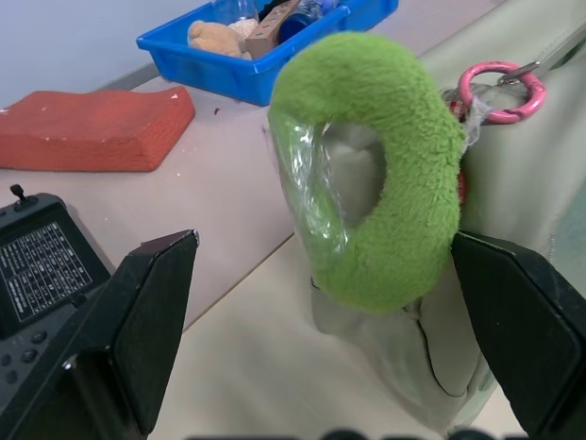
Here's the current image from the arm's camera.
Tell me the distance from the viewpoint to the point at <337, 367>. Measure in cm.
20.8 centimeters
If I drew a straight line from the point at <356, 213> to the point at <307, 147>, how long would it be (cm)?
2.3 centimeters
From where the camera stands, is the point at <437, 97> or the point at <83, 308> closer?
the point at <83, 308>
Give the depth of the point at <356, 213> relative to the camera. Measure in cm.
10.3 centimeters
